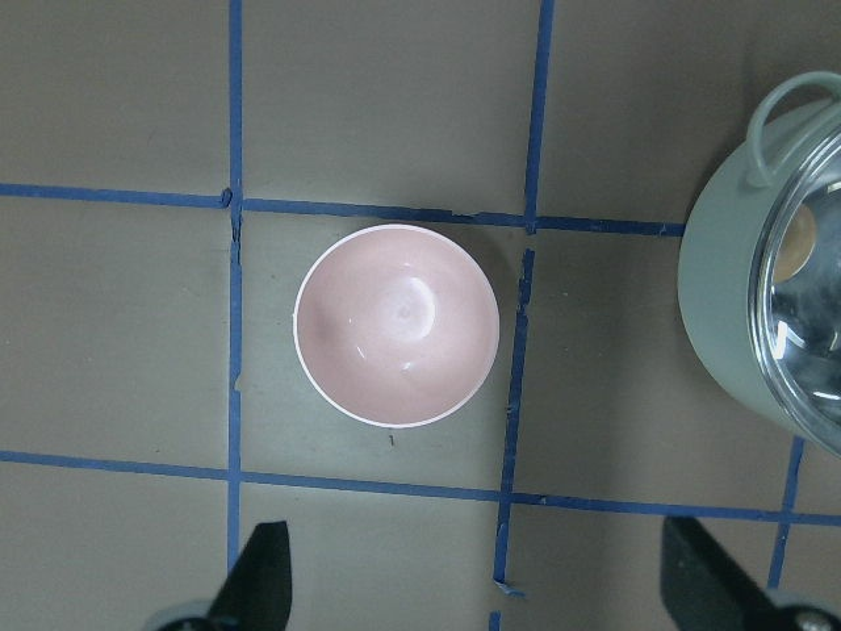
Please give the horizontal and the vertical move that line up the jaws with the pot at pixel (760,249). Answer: right 188 millimeters, then up 77 millimeters
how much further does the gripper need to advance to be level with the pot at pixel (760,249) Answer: around 210 millimeters
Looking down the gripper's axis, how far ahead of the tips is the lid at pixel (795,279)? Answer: around 289 millimeters
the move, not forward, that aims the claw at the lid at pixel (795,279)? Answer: right 259 millimeters, then up 55 millimeters
